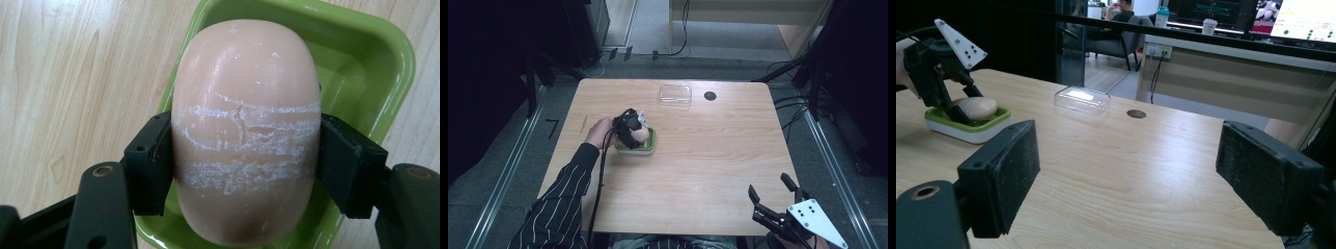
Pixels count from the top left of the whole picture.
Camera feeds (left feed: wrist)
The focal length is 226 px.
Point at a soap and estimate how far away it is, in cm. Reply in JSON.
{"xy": [245, 129], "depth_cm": 6.5}
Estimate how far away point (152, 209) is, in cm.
6.7
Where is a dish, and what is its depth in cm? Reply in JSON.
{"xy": [398, 62], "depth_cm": 8.1}
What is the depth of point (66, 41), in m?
0.155
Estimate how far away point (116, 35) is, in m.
0.147
